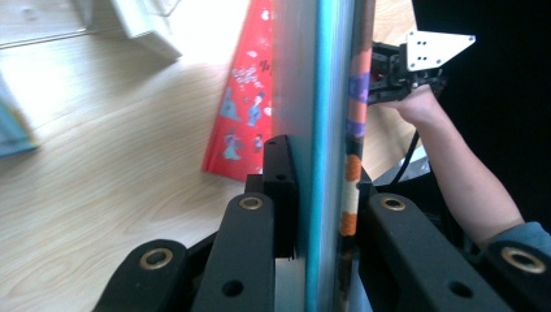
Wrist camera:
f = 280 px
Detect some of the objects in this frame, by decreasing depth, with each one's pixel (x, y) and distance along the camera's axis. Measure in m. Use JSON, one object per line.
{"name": "red book", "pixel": [243, 121], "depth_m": 0.358}
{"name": "blue book", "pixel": [16, 138], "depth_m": 0.230}

